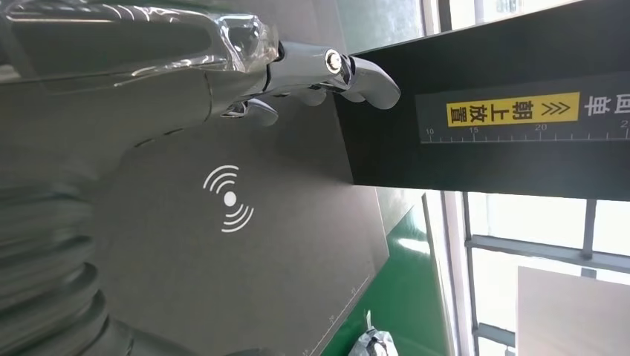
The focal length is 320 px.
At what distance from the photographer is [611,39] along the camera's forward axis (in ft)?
0.661

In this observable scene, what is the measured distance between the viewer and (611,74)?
0.208 metres

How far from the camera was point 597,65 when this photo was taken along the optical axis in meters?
0.210

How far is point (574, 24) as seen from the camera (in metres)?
0.209

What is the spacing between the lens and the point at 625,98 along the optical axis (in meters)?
0.208

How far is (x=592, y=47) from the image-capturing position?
208 millimetres
